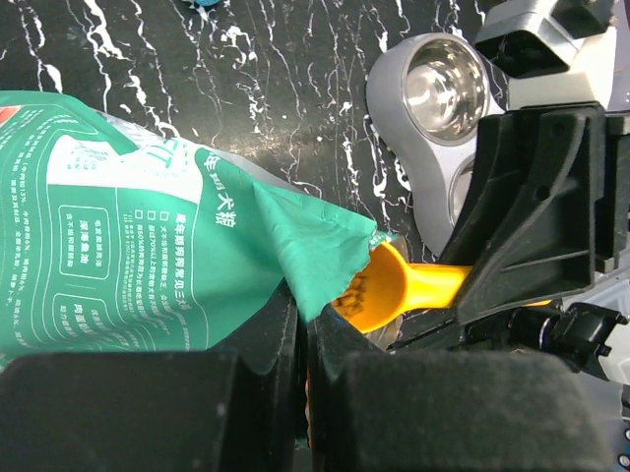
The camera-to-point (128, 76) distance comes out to 382 millimetres.
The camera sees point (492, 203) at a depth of 237 millimetres.
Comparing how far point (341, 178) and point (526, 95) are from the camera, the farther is point (341, 178).
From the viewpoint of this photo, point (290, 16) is 441 millimetres away.
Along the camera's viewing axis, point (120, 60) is 379 millimetres out.
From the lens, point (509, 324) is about 578 millimetres away.
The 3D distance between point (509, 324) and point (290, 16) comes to 523 millimetres.
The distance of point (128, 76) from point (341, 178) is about 255 millimetres.
